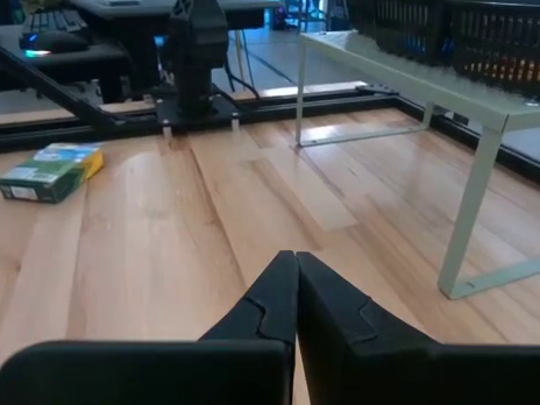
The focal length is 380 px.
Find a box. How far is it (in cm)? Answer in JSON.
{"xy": [49, 176], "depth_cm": 41.8}
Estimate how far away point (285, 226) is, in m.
0.386
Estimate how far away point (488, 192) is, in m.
0.443
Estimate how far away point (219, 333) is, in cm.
6.2
